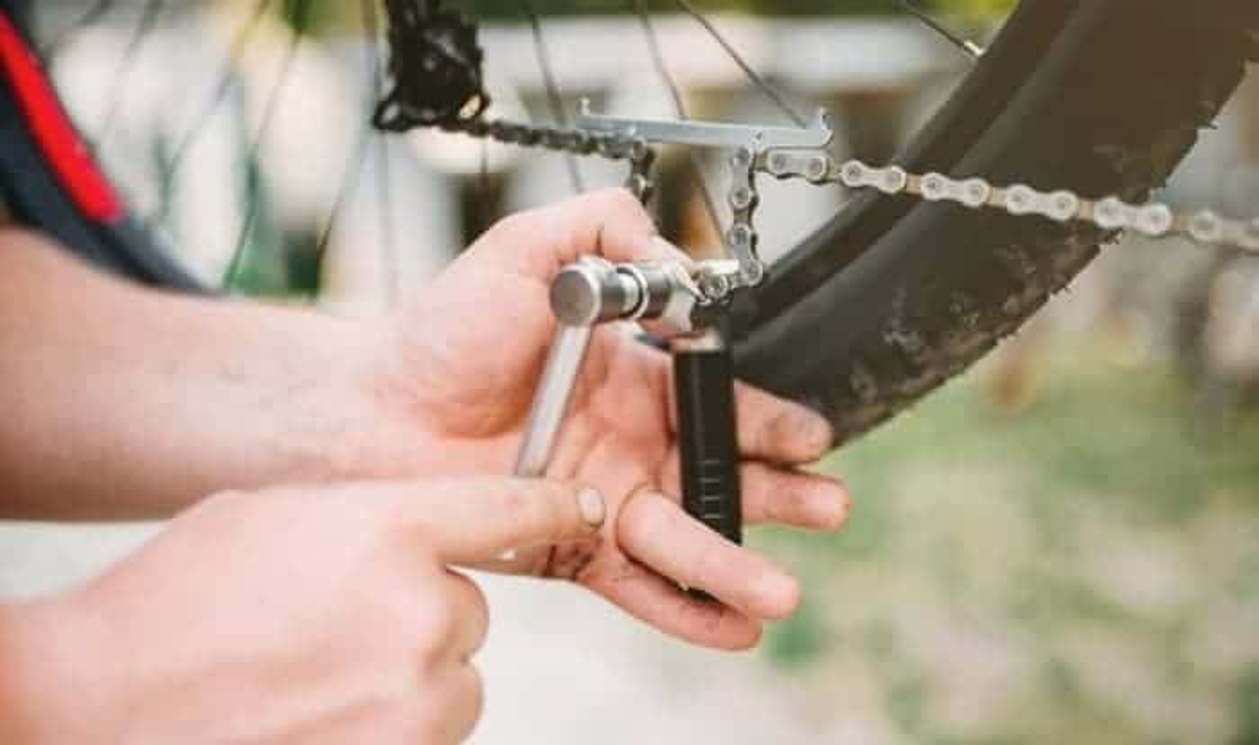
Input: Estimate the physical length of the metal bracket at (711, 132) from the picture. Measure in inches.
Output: 3.2 in
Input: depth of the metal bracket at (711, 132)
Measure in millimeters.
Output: 777 mm
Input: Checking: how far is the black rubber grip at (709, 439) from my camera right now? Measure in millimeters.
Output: 820 mm
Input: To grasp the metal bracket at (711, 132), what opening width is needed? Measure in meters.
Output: 0.007 m
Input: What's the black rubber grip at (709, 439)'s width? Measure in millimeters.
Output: 18 mm
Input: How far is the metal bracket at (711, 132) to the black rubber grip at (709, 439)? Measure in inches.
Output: 4.2 in
